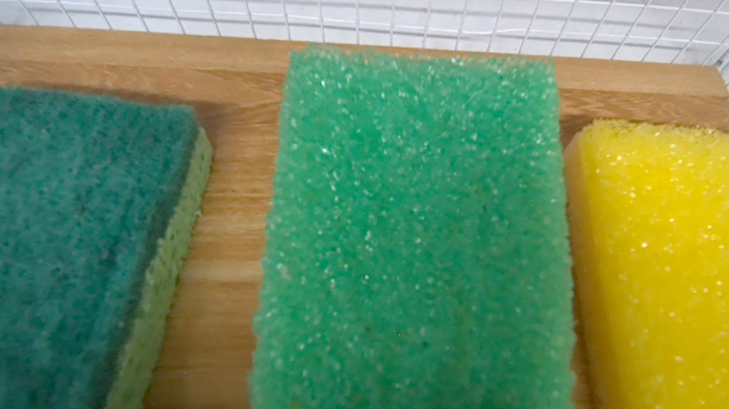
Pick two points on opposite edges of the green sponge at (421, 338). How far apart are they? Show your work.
Physical size ≈ 6.3 cm
Edge pixels: (257, 334), (572, 343)
Apparent size = sqrt((572 - 257)^2 + (343 - 334)^2) = 315 px
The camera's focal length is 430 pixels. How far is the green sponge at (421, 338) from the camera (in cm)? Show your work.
Depth = focal length * physical size / apparent size = 430 * 6.3 / 315 = 8.6 cm
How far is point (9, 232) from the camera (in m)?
0.10
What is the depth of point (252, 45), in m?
0.16
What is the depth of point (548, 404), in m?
0.08
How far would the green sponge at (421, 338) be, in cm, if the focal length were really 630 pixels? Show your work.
Depth = focal length * physical size / apparent size = 630 * 6.3 / 315 = 12.6 cm
